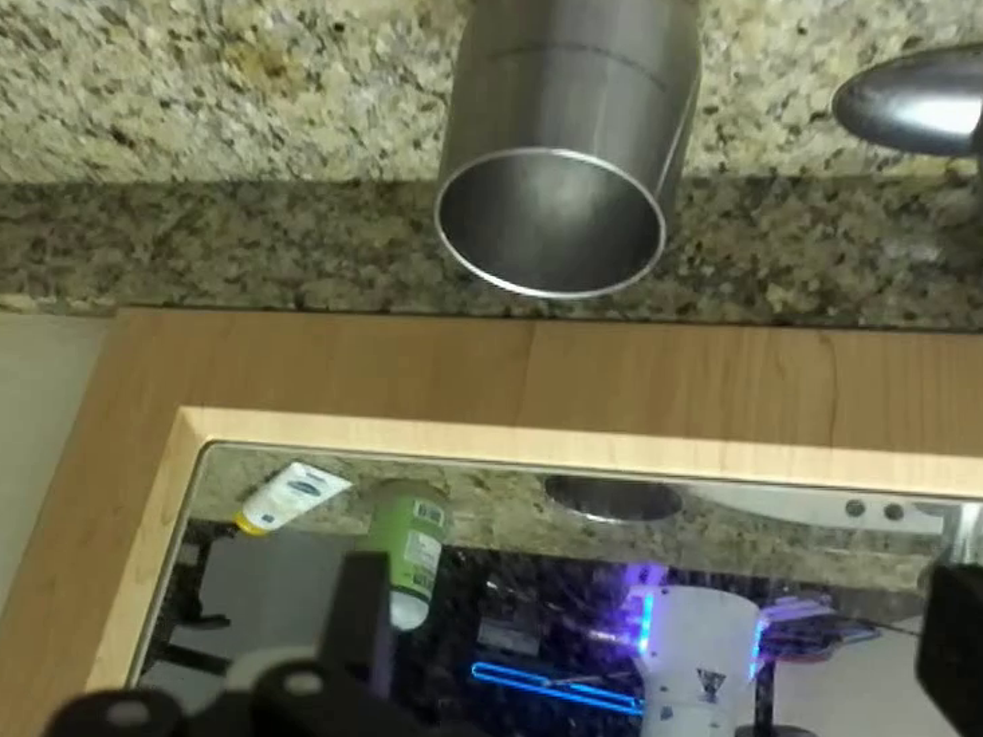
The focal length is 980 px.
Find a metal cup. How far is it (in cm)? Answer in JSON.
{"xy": [575, 67], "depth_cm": 30.7}
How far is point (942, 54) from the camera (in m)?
0.36
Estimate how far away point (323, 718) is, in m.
0.11
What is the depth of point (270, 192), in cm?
51.1
